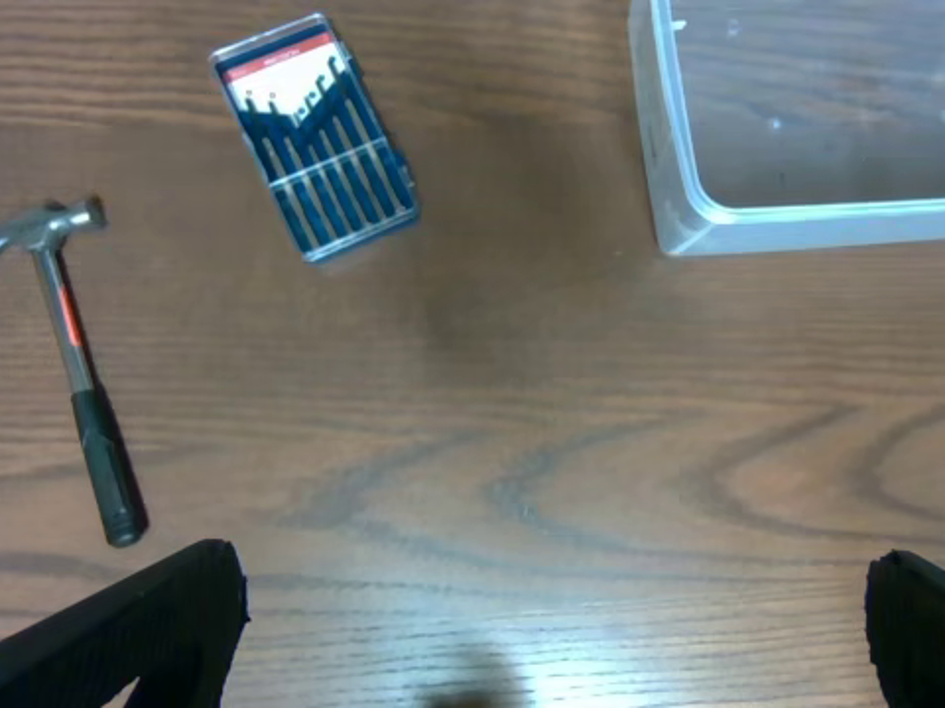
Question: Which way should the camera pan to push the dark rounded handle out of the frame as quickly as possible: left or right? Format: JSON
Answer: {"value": "right"}

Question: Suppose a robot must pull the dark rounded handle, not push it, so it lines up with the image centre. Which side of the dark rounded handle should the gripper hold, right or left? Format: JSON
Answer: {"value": "right"}

